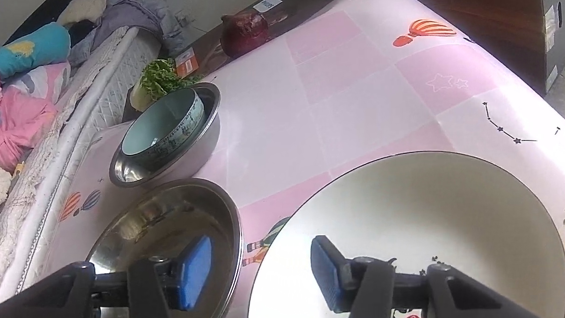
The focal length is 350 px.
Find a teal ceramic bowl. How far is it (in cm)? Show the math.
Location: (161, 124)
Endpoints: (131, 159), (197, 94)
Span in the image = sqrt((197 - 131)^2 + (159 - 94)^2) = 93 px
True span: about 11.0 cm
Distance = focal length * true span / span in the image = 350 * 11.0 / 93 = 41.4 cm
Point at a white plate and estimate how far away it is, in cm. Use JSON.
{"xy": [411, 208], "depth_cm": 21.4}
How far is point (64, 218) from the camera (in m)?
0.516
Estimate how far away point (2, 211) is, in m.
0.576
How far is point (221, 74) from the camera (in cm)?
54.3
